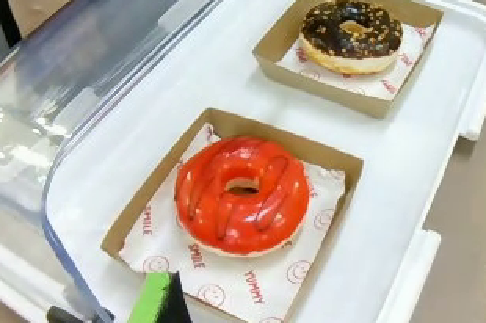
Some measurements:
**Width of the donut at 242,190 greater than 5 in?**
no

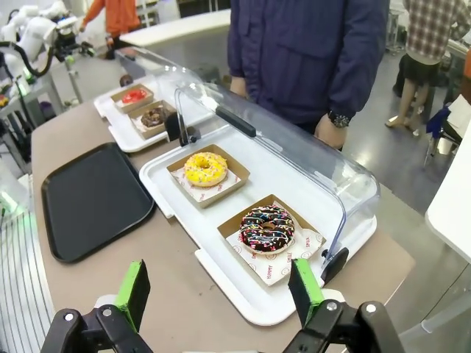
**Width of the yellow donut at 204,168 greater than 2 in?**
yes

